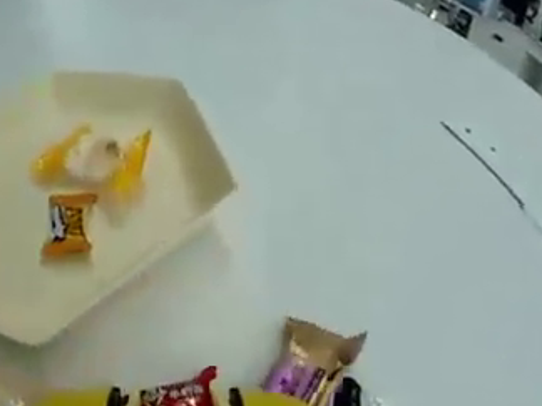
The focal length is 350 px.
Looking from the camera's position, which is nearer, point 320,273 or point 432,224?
point 320,273

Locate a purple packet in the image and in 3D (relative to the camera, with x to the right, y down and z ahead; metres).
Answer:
(301, 361), at (0.016, 0.065, 0.138)

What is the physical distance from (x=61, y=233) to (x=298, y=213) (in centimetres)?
13.6

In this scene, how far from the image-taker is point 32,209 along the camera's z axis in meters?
0.170

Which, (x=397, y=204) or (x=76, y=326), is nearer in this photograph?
(x=76, y=326)

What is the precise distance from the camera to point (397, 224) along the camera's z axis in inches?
8.91

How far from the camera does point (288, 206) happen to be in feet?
0.711

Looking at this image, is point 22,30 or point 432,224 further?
point 22,30

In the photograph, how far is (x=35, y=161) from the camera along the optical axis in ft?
0.603

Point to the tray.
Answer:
(201, 132)

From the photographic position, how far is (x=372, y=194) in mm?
242

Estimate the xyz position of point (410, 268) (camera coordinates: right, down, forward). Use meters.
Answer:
(0.088, 0.037, 0.204)

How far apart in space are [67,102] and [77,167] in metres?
0.093

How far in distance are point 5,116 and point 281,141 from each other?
214mm

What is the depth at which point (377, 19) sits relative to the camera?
63.6 centimetres

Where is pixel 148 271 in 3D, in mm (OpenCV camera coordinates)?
(-61, 35, 167)

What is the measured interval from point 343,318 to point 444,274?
0.085 metres

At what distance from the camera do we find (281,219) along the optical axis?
208 millimetres

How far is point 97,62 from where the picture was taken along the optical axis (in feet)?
1.040
